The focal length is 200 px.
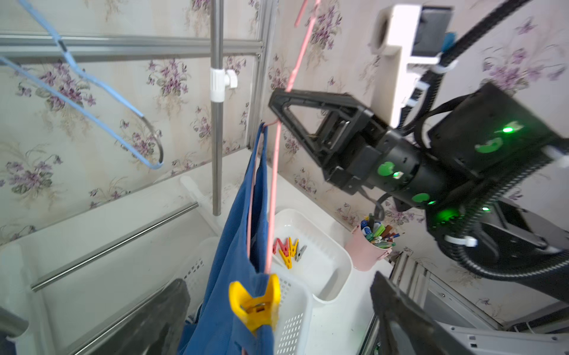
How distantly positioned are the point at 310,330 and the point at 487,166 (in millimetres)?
456

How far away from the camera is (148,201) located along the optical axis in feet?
1.99

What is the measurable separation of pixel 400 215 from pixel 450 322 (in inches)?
11.12

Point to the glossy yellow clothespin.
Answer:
[254,303]

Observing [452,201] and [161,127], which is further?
[161,127]

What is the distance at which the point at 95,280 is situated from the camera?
17.10 inches

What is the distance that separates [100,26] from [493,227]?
70.8 cm

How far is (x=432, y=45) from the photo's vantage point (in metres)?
0.15

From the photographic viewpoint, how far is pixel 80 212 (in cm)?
56.3

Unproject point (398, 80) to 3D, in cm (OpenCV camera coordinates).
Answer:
(9.7, -7.4, 16.5)

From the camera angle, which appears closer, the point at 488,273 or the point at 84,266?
the point at 488,273

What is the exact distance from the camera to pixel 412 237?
634 mm

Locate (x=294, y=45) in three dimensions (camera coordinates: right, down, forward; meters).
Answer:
(0.045, -0.402, 0.661)

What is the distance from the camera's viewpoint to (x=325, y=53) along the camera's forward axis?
611 mm

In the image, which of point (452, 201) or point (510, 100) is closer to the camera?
point (510, 100)

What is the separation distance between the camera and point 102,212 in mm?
550

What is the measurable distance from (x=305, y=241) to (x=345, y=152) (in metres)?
0.47

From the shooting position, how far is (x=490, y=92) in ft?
0.52
